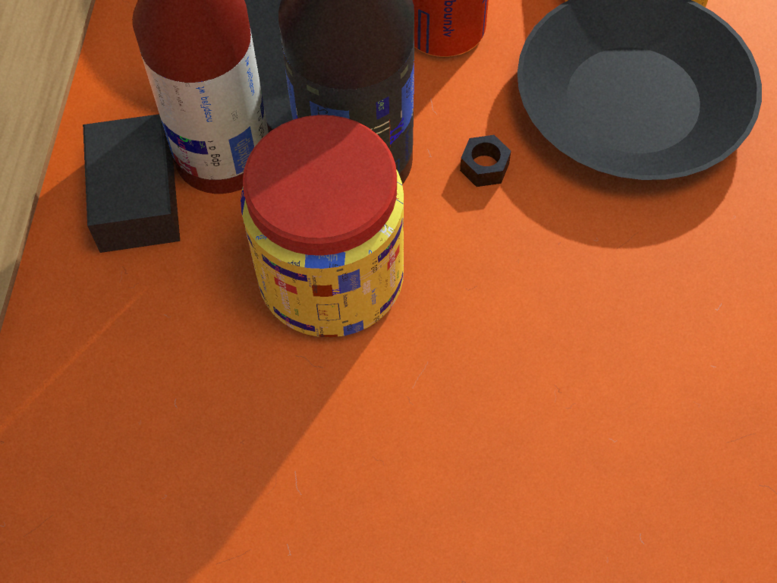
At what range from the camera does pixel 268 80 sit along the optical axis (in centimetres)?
69.9

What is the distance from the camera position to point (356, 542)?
22.48 inches

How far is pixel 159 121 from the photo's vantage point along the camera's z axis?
0.66 meters

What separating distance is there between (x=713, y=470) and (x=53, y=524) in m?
0.34

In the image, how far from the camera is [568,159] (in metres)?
0.68

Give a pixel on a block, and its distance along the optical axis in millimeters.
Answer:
(130, 184), 635 millimeters

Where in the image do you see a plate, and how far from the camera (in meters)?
[640,86], 0.698 meters

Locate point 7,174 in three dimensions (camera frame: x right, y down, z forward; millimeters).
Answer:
(-223, -69, 671)

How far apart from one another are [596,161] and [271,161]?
0.657ft

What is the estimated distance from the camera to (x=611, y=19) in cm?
71.1

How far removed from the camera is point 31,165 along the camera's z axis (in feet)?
2.21

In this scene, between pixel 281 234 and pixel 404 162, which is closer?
pixel 281 234

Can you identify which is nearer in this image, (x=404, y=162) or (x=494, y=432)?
(x=494, y=432)

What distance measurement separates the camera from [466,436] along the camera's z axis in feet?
1.96

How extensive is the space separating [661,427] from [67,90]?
0.41 m

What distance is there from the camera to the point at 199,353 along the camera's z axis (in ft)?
2.04

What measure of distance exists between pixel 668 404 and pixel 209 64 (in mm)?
295

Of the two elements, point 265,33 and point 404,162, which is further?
point 265,33

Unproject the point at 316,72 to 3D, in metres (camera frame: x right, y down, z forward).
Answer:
(-0.035, -0.108, 0.564)
